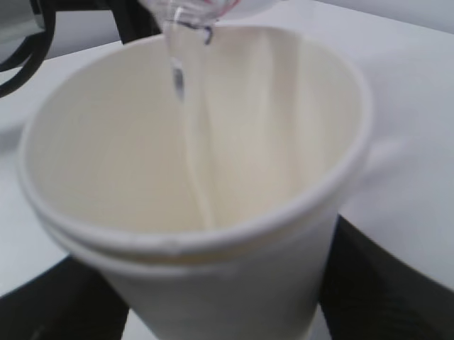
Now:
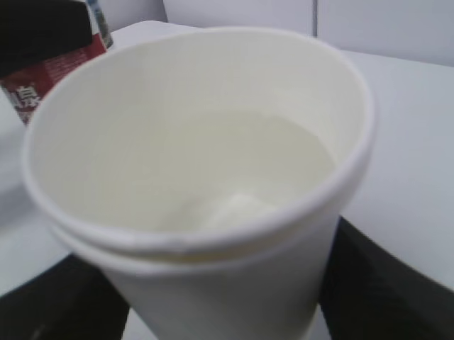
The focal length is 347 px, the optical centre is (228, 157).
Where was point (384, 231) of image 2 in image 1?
out of view
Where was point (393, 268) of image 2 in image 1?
on the gripper
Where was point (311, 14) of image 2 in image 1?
out of view
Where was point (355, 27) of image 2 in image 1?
out of view
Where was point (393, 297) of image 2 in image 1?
on the gripper
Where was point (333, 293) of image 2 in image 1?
on the gripper
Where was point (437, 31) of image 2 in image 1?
out of view
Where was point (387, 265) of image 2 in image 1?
on the gripper
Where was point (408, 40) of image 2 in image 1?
out of view
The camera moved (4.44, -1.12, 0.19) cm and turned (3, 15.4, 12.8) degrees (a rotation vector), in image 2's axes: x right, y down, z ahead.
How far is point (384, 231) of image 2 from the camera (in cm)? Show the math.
In image 1: out of view, so can't triangulate
Estimated depth ≈ 20.1 cm
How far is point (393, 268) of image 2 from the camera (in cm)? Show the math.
In image 1: it moves with the camera, so can't triangulate
Estimated depth ≈ 7.7 cm
